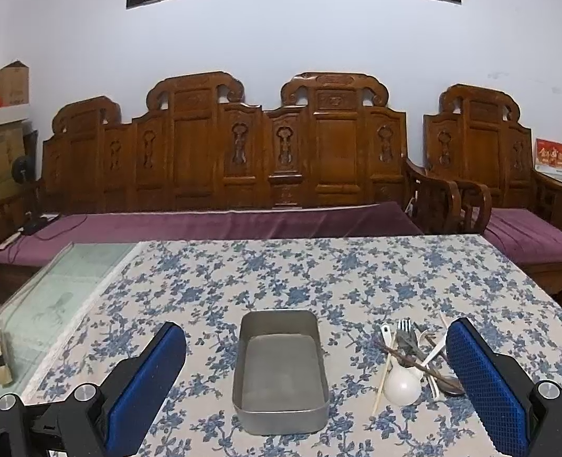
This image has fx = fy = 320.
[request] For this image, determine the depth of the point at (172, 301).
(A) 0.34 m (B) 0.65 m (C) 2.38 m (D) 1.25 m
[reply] B
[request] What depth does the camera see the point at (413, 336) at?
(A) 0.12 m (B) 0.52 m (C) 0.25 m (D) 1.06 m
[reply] B
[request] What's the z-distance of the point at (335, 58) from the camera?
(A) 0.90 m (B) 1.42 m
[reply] B
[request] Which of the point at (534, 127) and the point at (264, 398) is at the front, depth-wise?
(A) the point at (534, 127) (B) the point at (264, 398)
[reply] B
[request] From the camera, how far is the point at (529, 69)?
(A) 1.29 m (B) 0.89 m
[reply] A
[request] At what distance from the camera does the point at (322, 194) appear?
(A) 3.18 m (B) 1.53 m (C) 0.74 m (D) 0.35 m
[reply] B
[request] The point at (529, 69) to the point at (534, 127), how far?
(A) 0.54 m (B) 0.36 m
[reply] B
